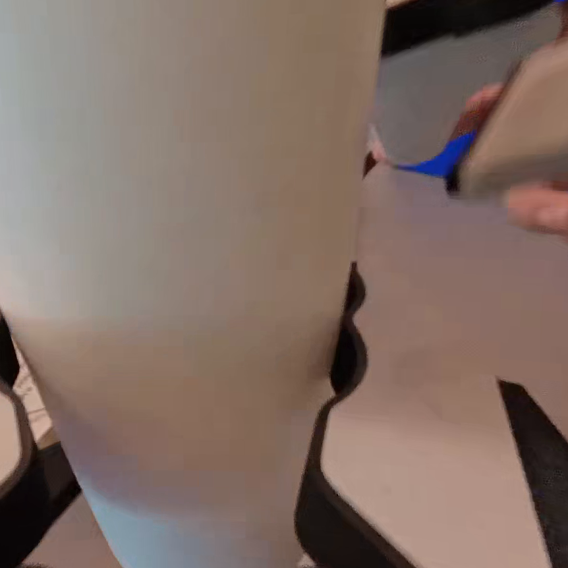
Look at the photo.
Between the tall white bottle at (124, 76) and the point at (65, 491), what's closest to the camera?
tall white bottle at (124, 76)
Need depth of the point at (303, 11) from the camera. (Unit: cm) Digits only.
5.8
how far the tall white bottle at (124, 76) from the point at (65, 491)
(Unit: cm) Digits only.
44.7
